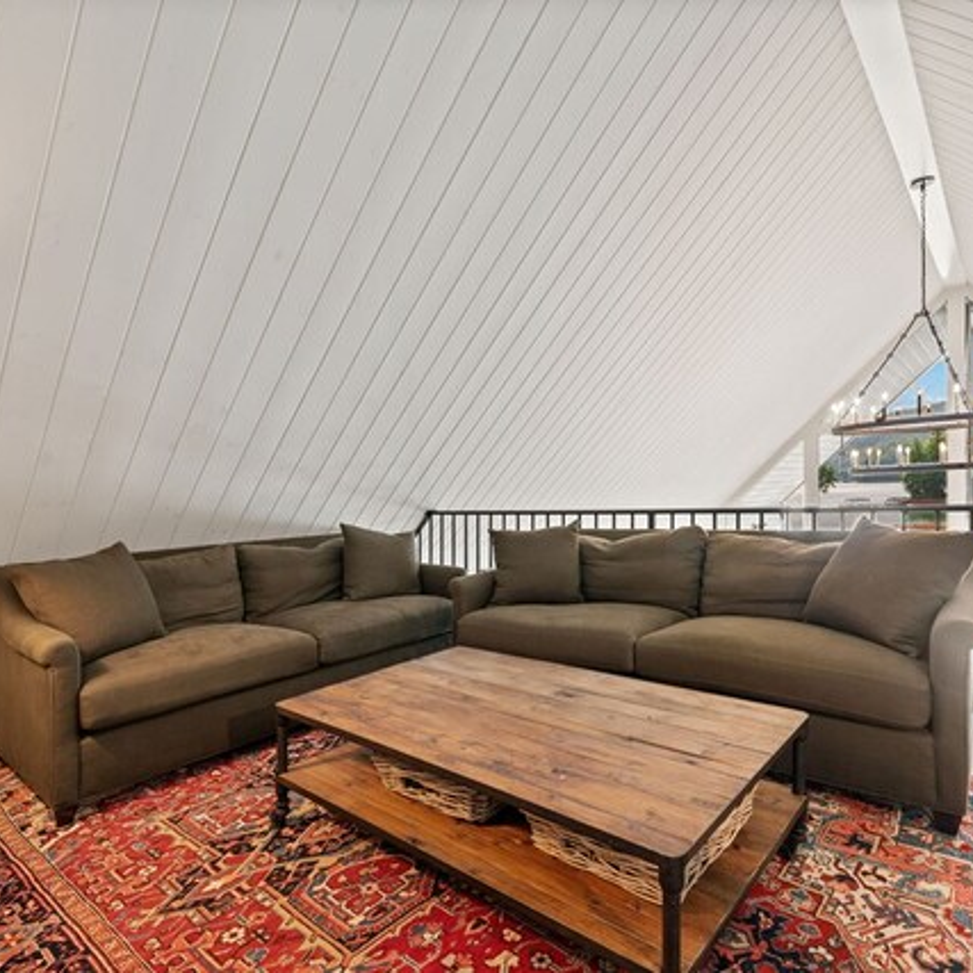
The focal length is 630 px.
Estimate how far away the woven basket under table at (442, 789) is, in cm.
185.4
